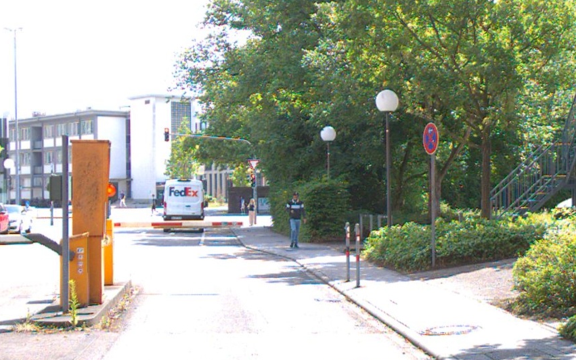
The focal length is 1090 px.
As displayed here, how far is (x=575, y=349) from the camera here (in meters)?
10.3

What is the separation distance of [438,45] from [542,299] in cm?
1487

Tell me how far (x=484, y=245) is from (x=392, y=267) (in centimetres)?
261

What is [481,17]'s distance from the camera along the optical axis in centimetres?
2312

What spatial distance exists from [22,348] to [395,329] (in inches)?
174

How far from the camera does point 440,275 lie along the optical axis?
20.3 meters

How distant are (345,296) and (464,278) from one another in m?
2.54

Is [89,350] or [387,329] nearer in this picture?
[89,350]

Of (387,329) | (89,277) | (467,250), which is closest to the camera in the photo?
(387,329)

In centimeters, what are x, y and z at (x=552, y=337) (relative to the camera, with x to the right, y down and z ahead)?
(275, 156, 1118)

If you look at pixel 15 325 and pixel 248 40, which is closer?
pixel 15 325

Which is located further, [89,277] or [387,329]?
[89,277]

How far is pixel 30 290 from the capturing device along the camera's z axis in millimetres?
18322

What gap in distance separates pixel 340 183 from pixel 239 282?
18530 mm

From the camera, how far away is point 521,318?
42.3 ft

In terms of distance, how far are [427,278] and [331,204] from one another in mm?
18248

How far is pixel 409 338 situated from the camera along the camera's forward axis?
11983 millimetres

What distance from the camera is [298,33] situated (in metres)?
46.0

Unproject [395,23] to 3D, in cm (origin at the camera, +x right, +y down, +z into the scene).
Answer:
(271, -377, 2750)

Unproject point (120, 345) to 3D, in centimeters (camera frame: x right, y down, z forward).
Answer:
(-169, 159, 1113)

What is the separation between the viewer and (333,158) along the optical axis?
44.4m

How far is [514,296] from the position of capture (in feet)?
49.6

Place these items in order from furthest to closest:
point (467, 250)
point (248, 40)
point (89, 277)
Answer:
1. point (248, 40)
2. point (467, 250)
3. point (89, 277)
